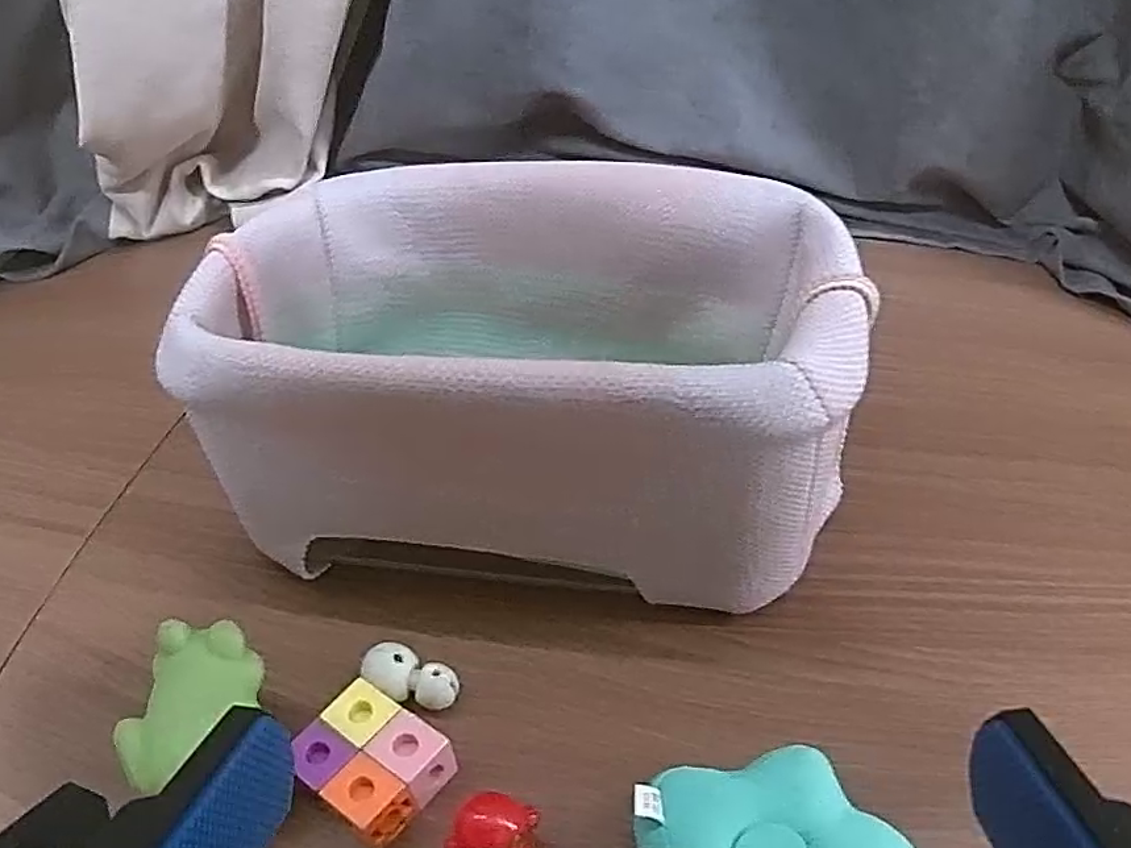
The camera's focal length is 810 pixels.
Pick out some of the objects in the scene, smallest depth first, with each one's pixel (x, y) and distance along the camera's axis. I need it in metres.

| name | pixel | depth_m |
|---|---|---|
| pink fabric basket | [652, 377] | 0.209 |
| green frog toy | [199, 674] | 0.214 |
| colorful toy block | [320, 752] | 0.224 |
| colorful toy block | [408, 747] | 0.228 |
| colorful toy block | [362, 709] | 0.237 |
| small white ball | [390, 665] | 0.248 |
| small white ball | [436, 686] | 0.250 |

